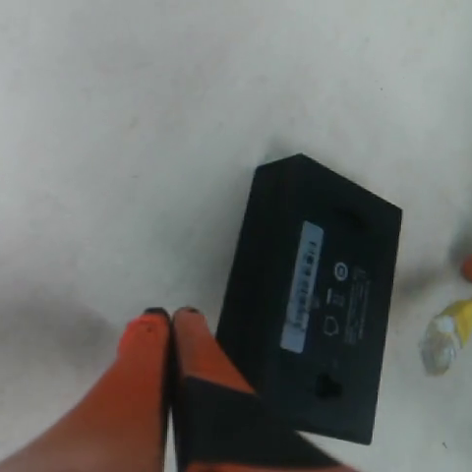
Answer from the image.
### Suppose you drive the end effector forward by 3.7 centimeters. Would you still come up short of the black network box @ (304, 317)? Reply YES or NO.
NO.

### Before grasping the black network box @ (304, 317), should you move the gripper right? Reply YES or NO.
YES.

